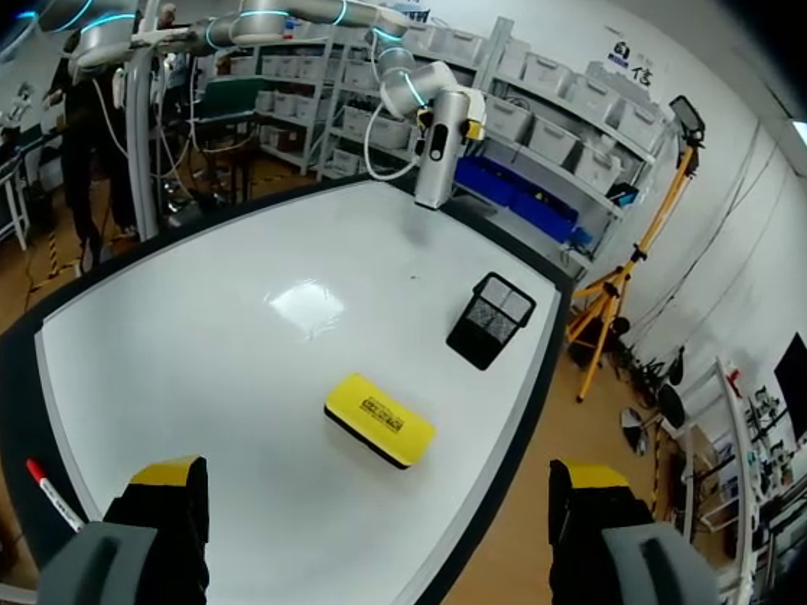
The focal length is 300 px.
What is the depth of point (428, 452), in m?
0.304
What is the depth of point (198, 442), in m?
0.246
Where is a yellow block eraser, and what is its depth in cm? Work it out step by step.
Location: (394, 432)
Edge pixels: (334, 390), (423, 451)
Span in pixels = √((423 − 334)² + (451 − 390)²) = 108 px
True span ≈ 10.8 cm
Depth = focal length × true span ÷ span in pixels = 300 × 10.8 ÷ 108 = 30.0 cm
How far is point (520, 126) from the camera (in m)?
1.330
